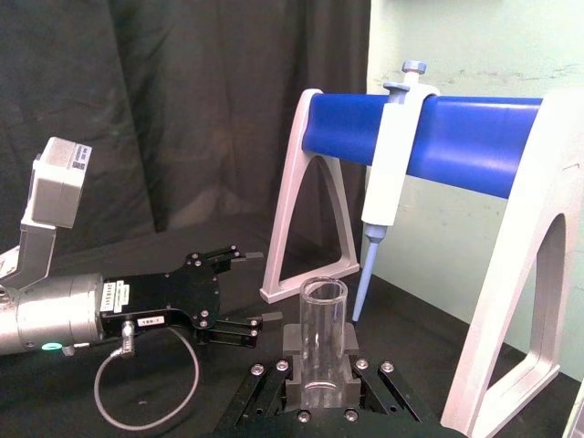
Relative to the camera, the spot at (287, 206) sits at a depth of 18 in.
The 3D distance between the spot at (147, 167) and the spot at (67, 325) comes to 18 in.
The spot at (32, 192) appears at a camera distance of 8 in.
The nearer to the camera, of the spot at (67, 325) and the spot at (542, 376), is the spot at (67, 325).
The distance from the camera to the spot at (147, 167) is 27 in.
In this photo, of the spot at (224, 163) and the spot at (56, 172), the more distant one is the spot at (224, 163).
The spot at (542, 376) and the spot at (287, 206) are 13 in apart.
